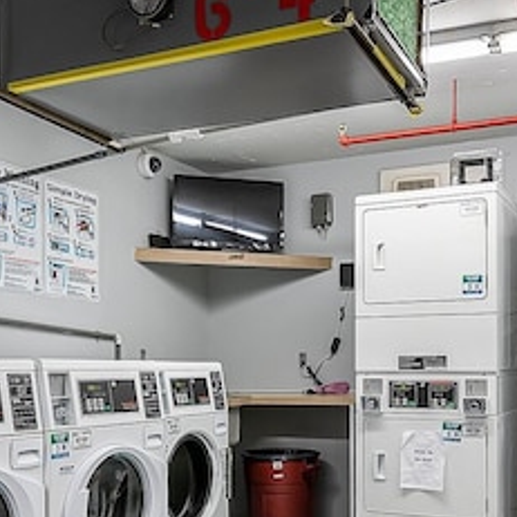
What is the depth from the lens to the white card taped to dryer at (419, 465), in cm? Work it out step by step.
Edges: (424, 430), (424, 492)
Real size across the view ≈ 33.2 cm
Apparent size = 492 - 430 = 62 px
Focal length ≈ 760 px
Depth = focal length × real size / apparent size = 760 × 33.2 / 62 = 407.0 cm
